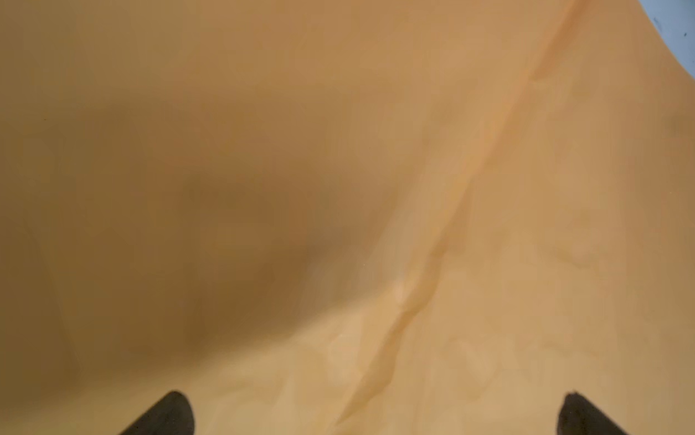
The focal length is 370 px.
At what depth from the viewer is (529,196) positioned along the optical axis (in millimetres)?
210

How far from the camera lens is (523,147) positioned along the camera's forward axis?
0.703 ft

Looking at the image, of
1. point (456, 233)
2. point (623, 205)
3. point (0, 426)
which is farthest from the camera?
point (623, 205)

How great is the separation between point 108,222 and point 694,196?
35.7cm

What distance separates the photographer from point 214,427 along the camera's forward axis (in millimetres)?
160

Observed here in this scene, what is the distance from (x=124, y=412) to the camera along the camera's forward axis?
154 mm

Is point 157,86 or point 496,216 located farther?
point 496,216

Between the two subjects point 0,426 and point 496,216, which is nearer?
point 0,426

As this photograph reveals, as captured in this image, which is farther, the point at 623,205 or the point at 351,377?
the point at 623,205

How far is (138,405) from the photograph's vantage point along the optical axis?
15.6 cm

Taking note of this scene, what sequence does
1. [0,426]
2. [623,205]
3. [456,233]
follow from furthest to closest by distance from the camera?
[623,205]
[456,233]
[0,426]

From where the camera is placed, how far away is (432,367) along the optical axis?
183mm

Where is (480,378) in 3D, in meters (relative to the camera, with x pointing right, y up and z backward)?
(0.069, -0.077, -0.188)

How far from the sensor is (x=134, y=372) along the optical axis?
15.7 centimetres

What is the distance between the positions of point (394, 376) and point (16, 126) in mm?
190

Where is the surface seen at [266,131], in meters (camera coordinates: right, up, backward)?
(-0.038, 0.039, -0.183)

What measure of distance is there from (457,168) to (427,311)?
0.244 feet

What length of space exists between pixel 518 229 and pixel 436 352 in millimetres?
80

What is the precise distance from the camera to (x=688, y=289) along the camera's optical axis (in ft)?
0.75

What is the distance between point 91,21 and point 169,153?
6.6 centimetres

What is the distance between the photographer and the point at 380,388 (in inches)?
6.93

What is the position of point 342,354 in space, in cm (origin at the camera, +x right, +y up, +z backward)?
(-0.1, -5.9, -17.5)

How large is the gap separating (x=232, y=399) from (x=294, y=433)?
3.0 cm
